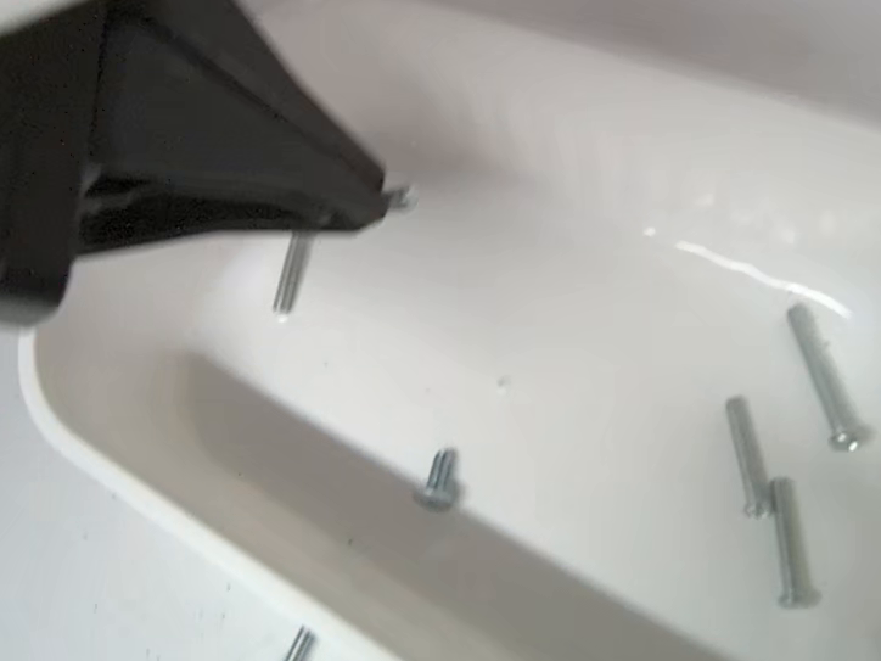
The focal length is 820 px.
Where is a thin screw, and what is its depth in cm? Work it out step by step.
Position in the image: (842, 420)
Edge pixels: (788, 310), (854, 448)
Apparent size = sqrt((854 - 788)^2 + (448 - 310)^2) = 153 px
True size: about 4.4 cm
Depth = focal length * true size / apparent size = 820 * 4.4 / 153 = 23.6 cm
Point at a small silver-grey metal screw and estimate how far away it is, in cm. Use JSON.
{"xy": [802, 598], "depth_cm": 22.4}
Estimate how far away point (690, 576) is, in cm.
23.4
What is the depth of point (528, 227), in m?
0.291
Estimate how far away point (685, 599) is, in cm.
23.1
